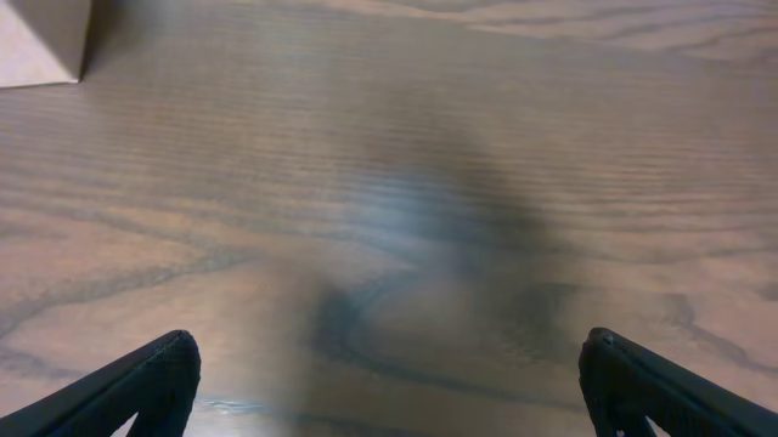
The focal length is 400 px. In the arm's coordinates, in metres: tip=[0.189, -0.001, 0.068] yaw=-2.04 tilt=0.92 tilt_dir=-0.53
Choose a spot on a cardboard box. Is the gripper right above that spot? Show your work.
Cardboard box: at (41, 23)
Where the gripper would land: (370, 389)
Error right in the picture ≈ -0.174 m
Error up in the picture ≈ 0.165 m
Picture right, in the arm's axes = (cos(yaw), sin(yaw)) = (cos(-2.04), sin(-2.04)) = (-0.452, -0.892)
Picture up, in the arm's axes = (-sin(yaw), cos(yaw)) = (0.892, -0.452)
Move = error right · picture right + error up · picture up = -0.174 · (-0.452, -0.892) + 0.165 · (0.892, -0.452) = (0.226, 0.081) m
Target = tip + move = (0.189, -0.001) + (0.226, 0.081) = (0.415, 0.080) m
Length of the move = √(0.226² + 0.081²) = 0.240 m
Lined up (within 0.02 m)? 0.240 ≥ 0.02, so no
